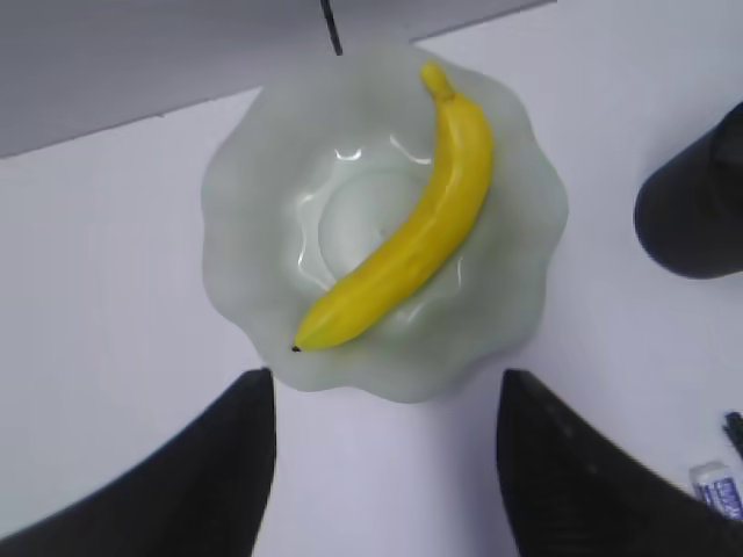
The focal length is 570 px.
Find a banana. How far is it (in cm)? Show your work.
Position in the image: (439, 223)
Edge pixels: (359, 334), (469, 100)
Size in the image = sqrt((469 - 359)^2 + (334 - 100)^2) = 259 px
Real size: about 15.2 cm
Distance = focal length * real size / size in the image = 570 * 15.2 / 259 = 33.5 cm
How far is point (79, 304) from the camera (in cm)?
39.2
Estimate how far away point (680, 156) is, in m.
0.316
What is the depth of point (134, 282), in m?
0.390
